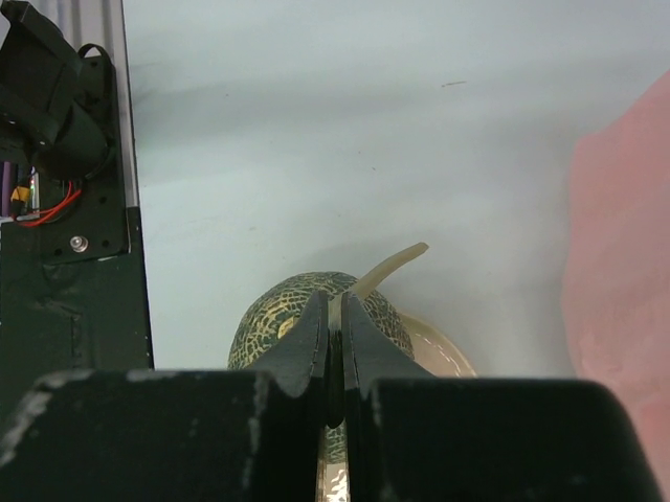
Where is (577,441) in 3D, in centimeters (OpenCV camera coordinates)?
(1.9, 1.5, 3.1)

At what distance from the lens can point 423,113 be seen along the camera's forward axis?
39.4 cm

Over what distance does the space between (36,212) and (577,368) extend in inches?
18.89

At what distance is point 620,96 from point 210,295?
43.7 centimetres

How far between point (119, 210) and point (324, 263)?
183mm

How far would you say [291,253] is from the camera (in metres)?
0.36

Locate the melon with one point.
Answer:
[278,314]

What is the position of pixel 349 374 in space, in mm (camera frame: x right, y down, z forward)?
(3, 24, 79)

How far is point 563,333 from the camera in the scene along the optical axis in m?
0.34

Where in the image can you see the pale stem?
(388, 265)

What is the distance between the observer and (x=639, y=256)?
1.186ft

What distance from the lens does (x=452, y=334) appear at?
1.122 feet

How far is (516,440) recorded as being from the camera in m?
0.03

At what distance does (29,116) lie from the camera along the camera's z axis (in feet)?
0.84

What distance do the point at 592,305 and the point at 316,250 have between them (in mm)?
243

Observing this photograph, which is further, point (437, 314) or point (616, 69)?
point (616, 69)

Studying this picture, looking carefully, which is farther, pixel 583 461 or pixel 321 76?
pixel 321 76

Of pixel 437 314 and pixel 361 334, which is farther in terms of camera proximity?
pixel 437 314

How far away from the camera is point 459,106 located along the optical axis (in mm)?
397
